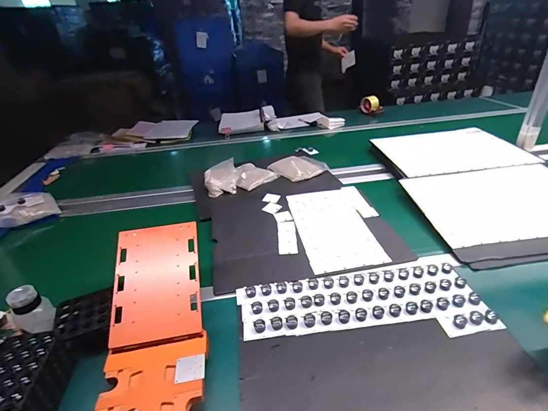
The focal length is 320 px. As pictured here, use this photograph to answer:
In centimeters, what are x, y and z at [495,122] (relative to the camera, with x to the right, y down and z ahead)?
(105.2, -39.2, 150.5)

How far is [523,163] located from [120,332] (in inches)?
49.10

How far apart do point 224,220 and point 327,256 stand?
1.088 feet

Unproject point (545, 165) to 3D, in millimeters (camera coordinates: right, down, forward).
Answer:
(879, -128, 1024)

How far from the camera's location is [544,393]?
48.5 centimetres

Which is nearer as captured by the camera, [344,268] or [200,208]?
[344,268]

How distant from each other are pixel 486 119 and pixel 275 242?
4.384 feet

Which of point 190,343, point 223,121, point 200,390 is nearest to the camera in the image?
point 200,390

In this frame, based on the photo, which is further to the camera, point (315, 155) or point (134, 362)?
point (315, 155)

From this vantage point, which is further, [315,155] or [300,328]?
[315,155]

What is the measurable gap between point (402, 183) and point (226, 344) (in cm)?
72.2

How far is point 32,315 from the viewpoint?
0.643 meters

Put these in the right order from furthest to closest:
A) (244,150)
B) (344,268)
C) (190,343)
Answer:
(244,150) → (344,268) → (190,343)

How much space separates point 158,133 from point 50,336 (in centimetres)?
116.1

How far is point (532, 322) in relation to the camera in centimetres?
61.0

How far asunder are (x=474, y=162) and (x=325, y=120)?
728 mm

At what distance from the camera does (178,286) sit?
613 mm

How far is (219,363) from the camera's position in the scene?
560 mm

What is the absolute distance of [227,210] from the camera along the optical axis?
3.276 ft

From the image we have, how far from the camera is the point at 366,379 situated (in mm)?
519

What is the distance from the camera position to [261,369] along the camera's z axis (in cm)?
54.6

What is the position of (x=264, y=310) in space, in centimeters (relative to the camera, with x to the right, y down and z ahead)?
(-1.9, 21.2, 64.0)

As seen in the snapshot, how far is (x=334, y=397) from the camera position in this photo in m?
0.495
